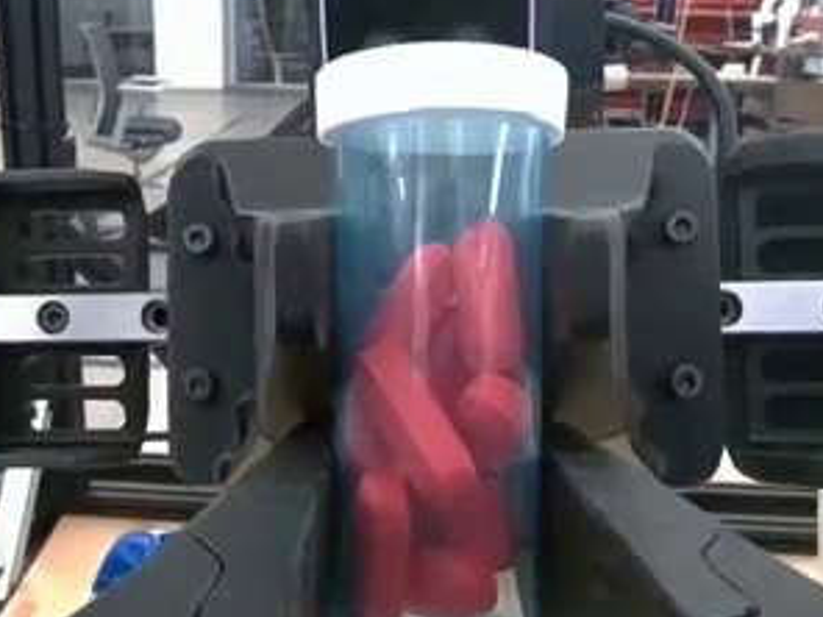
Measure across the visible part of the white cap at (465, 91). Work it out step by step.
Physical size ~ 2.7 cm
Edges: (315, 93), (568, 90)
Size in the image = sqrt((568 - 315)**2 + (93 - 90)**2) = 253 px
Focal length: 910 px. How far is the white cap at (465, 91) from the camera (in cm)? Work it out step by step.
Depth = focal length * physical size / size in the image = 910 * 2.7 / 253 = 9.7 cm
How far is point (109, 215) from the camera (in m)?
0.186
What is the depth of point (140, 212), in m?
0.187
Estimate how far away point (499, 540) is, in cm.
9.3
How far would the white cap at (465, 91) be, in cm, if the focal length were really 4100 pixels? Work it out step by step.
Depth = focal length * physical size / size in the image = 4100 * 2.7 / 253 = 43.8 cm
